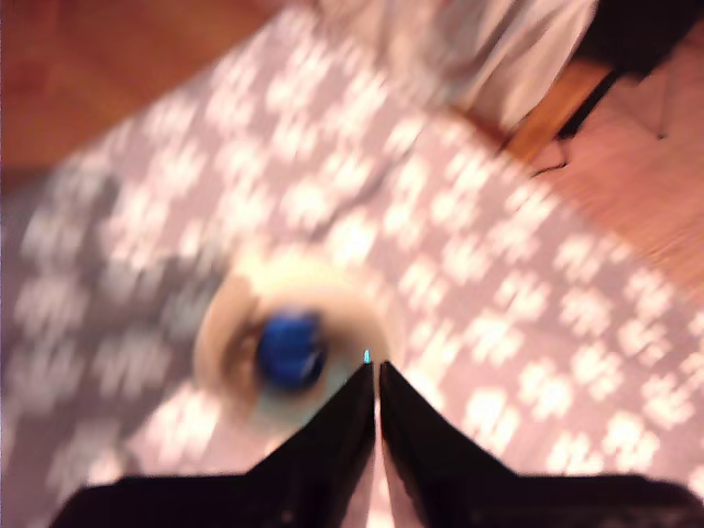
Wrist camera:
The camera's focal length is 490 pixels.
Question: Need depth of the dark blue capsule at pixel [293, 350] from the camera. (Unit: metres)
Answer: approx. 0.232m

Question: How far back from the cup at pixel [220, 320] is point [189, 35] along the optical axis in metres?
Answer: approx. 0.175m

Question: Quick one: depth of point [293, 228] in metres?
Answer: approx. 0.317m

Question: What's the z-distance of point [618, 100] from the camera in metres?
Answer: approx. 1.681m

Question: distance camera point [477, 306]
(Unit: metres)
Answer: approx. 0.318m

Question: I'd like the distance from the camera to point [568, 116]. (Unit: metres)
Answer: approx. 0.482m

Question: Camera-to-point [582, 162] range in metres?
Answer: approx. 1.500m

Question: Would you say point [630, 205] sits under 2.5m away from the camera?
Answer: yep

